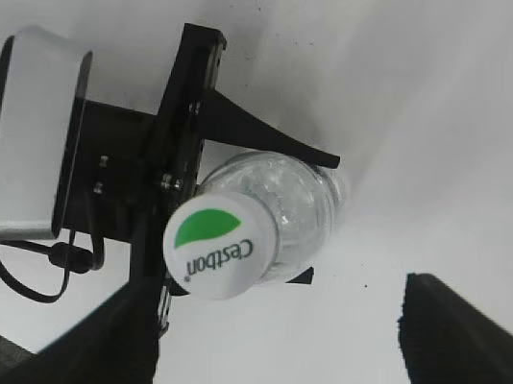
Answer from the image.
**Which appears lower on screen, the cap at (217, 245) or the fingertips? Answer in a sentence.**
The fingertips are lower in the shot.

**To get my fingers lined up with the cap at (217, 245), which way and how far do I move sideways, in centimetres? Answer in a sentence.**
The lateral move that lines the hand up with the cap at (217, 245) is 1.9cm left.

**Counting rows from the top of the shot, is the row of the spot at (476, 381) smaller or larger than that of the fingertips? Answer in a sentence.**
The row number is larger for the spot at (476, 381).

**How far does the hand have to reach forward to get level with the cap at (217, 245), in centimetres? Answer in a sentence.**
The remaining forward travel before the fingers are even with the cap at (217, 245) is 2.8cm.

